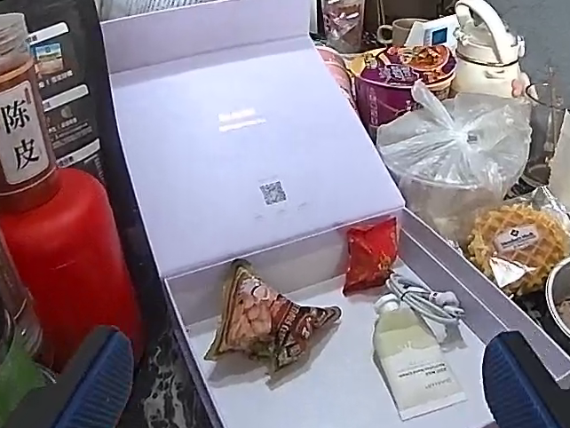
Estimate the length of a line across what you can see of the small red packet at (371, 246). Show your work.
Physical span ≈ 5.6 cm
Edges: (370, 288), (373, 223)
Span in pixels = √((373 − 370)² + (288 − 223)²) = 65 px
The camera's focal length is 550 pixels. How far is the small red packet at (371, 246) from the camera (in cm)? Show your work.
Depth = focal length × physical span / span in pixels = 550 × 5.6 / 65 = 47.4 cm
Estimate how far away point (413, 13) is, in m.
3.48
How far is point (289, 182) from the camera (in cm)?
47.2
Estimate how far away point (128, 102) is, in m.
0.49
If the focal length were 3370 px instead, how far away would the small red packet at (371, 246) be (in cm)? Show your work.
Depth = focal length × physical span / span in pixels = 3370 × 5.6 / 65 = 290.3 cm
